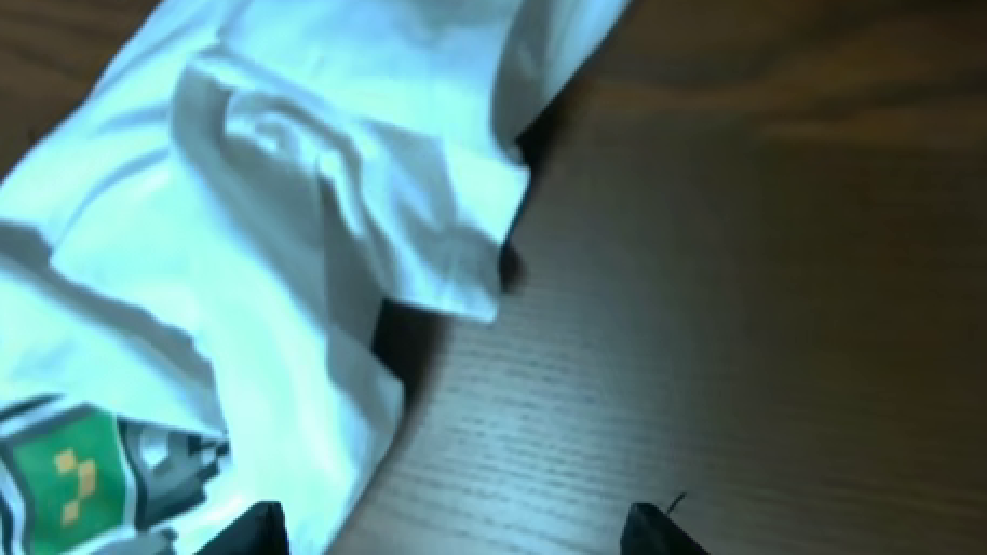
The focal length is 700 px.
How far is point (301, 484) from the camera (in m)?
0.26
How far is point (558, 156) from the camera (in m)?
0.24
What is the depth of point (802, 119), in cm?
20.9
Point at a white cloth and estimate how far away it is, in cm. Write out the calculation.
Location: (113, 346)
Endpoints: (136, 37), (389, 442)
Span in pixels = √((389 - 136)² + (442 - 37)²) = 478 px
True span ≈ 18.5 cm
Distance from the camera = focal length × true span / span in pixels = 700 × 18.5 / 478 = 27.1 cm
